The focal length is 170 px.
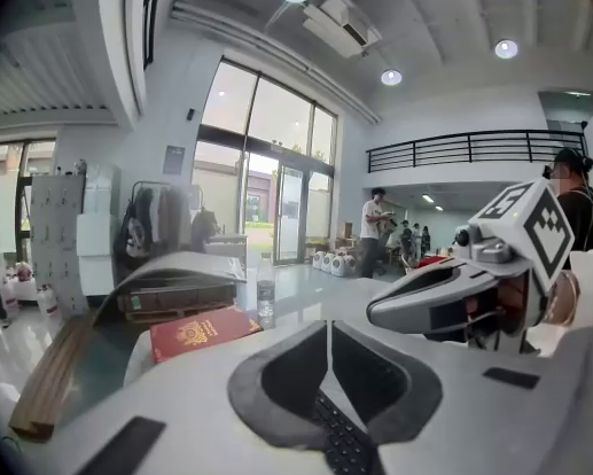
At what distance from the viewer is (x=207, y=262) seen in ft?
6.492

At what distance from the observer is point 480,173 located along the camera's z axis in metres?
2.477

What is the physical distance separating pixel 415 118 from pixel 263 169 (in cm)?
454.8

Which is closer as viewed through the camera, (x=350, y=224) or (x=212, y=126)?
(x=212, y=126)

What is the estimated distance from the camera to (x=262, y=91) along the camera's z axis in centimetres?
332.3

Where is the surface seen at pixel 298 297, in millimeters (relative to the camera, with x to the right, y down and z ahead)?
(6, 276, 776)

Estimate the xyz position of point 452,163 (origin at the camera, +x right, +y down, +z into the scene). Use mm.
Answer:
(3711, -1844, 2978)

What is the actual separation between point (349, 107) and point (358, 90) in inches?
28.34

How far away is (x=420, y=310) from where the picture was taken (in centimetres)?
10.6

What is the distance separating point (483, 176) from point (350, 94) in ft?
13.114

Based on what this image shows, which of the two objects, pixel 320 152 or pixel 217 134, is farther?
pixel 320 152

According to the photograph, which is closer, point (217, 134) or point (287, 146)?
point (217, 134)

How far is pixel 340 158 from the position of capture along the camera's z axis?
14.691ft

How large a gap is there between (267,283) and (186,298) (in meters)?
1.618

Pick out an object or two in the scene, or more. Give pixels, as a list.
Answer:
- keyboard (348, 459)

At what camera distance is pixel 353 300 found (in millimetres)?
751

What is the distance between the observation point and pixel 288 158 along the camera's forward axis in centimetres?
387.2

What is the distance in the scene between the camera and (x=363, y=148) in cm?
494.3
